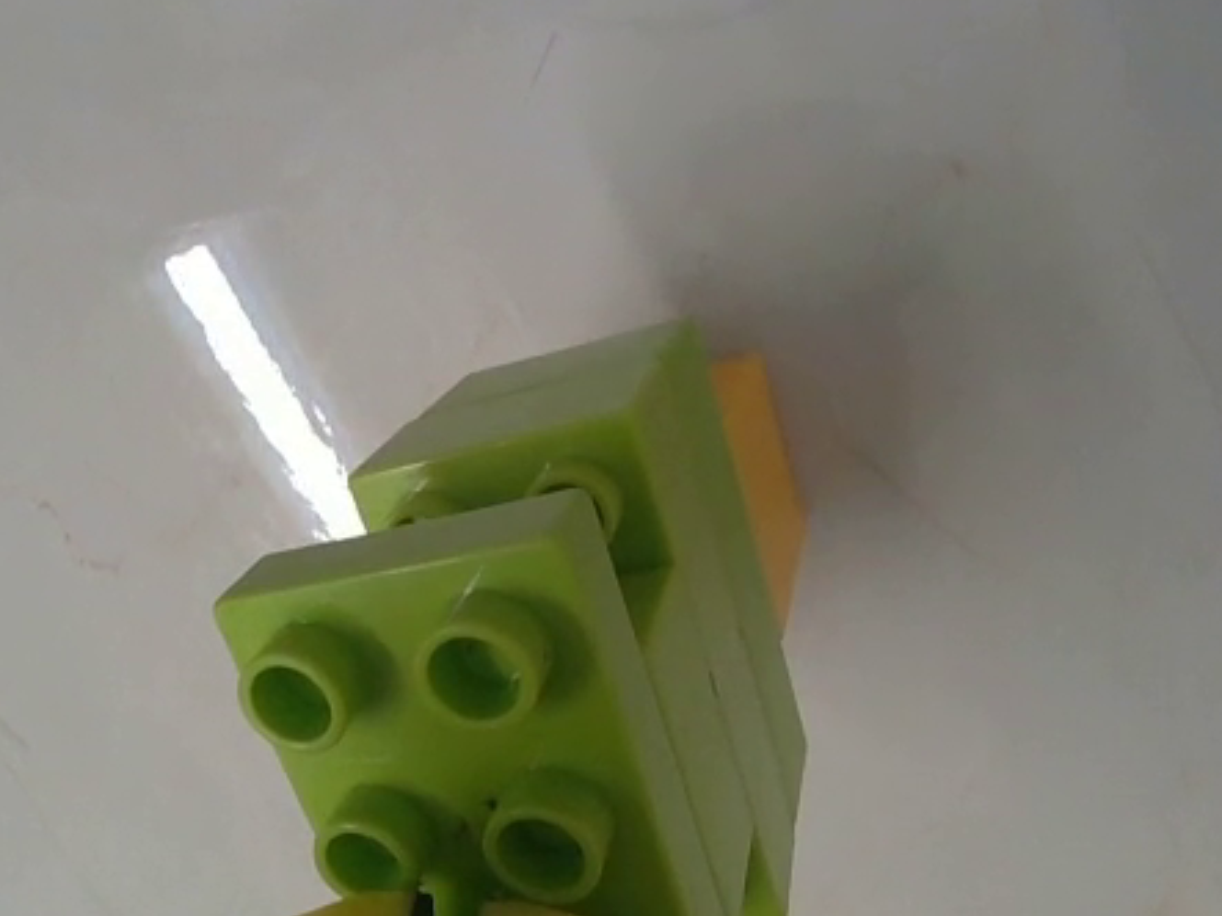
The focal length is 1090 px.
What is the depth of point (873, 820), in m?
0.196
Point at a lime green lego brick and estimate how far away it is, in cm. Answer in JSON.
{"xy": [448, 691], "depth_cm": 8.5}
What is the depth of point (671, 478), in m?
0.107
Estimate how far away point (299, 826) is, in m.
0.231
